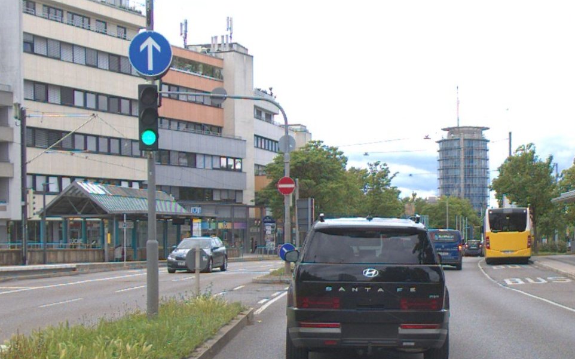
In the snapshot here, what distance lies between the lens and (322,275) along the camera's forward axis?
9896 millimetres

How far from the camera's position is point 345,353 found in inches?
421

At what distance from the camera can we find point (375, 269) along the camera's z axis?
9.80 meters

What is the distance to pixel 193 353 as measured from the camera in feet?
36.2

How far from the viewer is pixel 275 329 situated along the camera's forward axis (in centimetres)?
1588

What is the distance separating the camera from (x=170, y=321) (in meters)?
13.2

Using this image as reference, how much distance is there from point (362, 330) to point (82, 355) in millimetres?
2846

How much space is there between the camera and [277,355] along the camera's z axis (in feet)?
41.2

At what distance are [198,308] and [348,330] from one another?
593 centimetres

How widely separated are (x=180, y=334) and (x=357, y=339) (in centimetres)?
283

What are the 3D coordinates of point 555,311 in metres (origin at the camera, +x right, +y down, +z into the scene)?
(5.66, 2.65, 19.95)

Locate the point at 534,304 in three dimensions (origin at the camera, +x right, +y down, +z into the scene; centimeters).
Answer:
(572, 276, 2192)

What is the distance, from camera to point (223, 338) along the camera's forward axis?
42.9 feet

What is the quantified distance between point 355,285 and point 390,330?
1.90 ft

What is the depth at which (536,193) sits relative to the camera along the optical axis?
7033cm

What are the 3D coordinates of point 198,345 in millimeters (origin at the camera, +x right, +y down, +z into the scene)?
(-1074, 1914, 11685)
